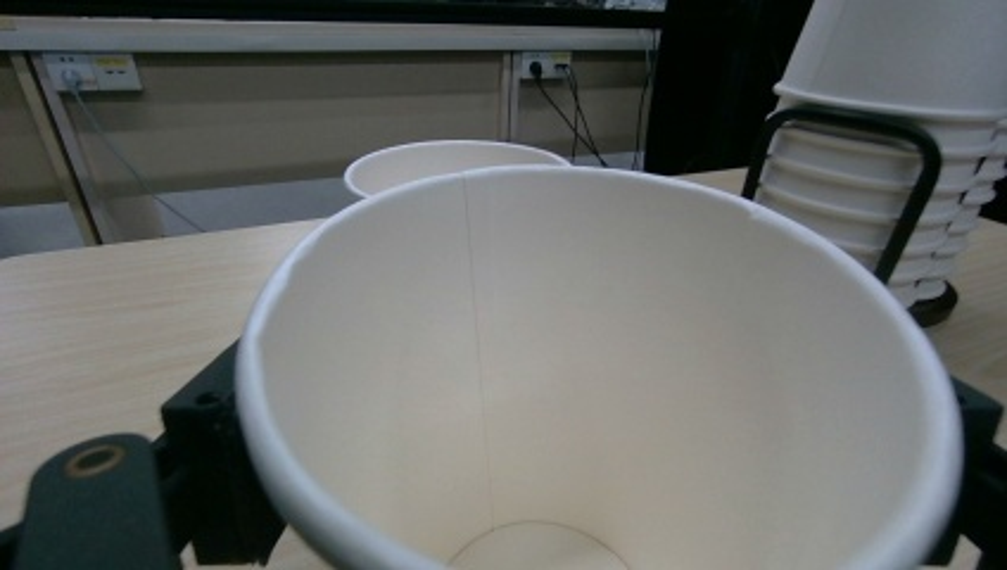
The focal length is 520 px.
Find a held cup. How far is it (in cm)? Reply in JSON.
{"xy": [594, 357], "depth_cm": 14.7}
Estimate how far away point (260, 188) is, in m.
1.631
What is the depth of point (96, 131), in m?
1.277
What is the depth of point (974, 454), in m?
0.063
